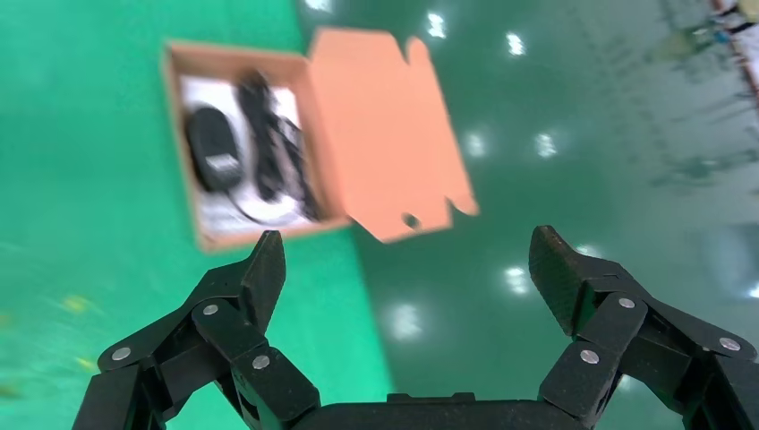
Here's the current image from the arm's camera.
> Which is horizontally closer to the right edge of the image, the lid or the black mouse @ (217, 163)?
the lid
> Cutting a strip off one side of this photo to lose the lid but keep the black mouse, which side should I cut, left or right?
right
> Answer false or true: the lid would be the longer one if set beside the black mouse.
true
